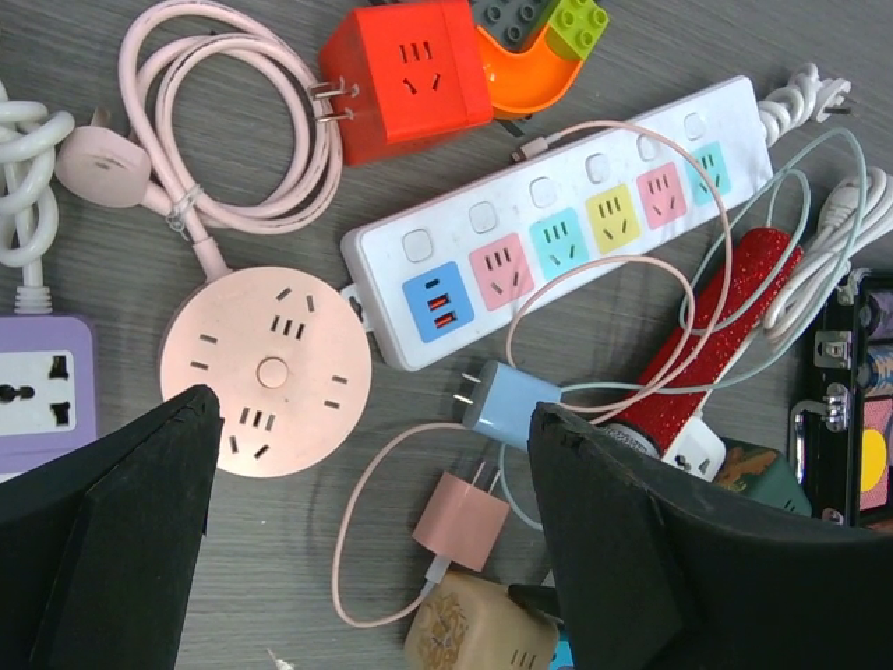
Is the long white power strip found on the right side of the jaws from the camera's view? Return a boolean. True
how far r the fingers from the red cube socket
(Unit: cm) 18.6 centimetres
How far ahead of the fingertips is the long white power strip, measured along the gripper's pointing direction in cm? 20.8 centimetres
